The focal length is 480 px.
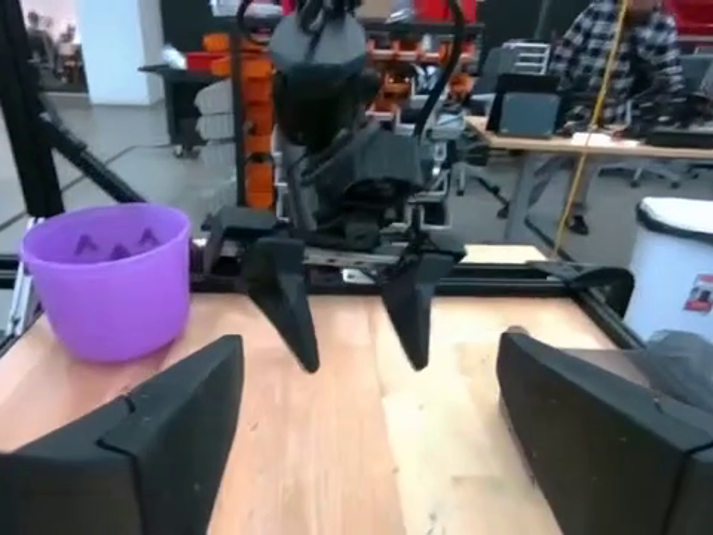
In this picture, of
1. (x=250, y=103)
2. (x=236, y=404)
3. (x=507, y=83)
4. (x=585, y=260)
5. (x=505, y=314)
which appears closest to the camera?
(x=236, y=404)

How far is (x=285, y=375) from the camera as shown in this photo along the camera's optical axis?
1.703 feet

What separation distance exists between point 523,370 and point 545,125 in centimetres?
243.9

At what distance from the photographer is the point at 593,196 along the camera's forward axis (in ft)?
13.388

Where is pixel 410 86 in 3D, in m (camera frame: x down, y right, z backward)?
(-0.816, 0.241, -2.195)

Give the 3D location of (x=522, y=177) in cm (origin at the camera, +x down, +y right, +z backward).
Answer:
(-50.0, 91.6, -274.2)

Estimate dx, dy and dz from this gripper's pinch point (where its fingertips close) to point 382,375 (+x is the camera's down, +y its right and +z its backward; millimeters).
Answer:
(100, 25, -423)

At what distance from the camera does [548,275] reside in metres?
0.742

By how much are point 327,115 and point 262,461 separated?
29.4 centimetres

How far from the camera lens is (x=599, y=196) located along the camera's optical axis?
13.398 feet

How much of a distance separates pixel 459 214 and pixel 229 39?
189.6 centimetres

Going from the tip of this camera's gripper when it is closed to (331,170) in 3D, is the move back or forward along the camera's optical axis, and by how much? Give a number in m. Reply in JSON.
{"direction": "forward", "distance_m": 0.197}

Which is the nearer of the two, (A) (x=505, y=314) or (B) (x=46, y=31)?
(A) (x=505, y=314)

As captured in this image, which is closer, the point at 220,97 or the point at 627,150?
the point at 627,150

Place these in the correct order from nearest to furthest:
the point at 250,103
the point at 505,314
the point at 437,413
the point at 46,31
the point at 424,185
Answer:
1. the point at 424,185
2. the point at 437,413
3. the point at 505,314
4. the point at 250,103
5. the point at 46,31

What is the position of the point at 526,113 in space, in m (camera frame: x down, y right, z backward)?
(-0.706, 0.776, -2.262)

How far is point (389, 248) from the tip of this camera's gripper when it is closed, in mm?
222

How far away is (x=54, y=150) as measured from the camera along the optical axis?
598 millimetres

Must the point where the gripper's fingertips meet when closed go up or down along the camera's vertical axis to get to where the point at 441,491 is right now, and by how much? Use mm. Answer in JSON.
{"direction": "down", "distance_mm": 167}

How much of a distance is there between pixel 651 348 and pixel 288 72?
0.477 m

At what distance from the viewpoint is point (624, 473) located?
6.9 cm

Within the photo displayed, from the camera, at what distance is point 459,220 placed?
3325 millimetres

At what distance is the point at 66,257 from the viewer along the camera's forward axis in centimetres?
53.7

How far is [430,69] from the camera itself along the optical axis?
218.0cm

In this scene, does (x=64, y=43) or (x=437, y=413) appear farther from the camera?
(x=64, y=43)

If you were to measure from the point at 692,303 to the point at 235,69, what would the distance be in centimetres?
231.8

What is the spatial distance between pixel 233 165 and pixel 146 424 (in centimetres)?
283.3
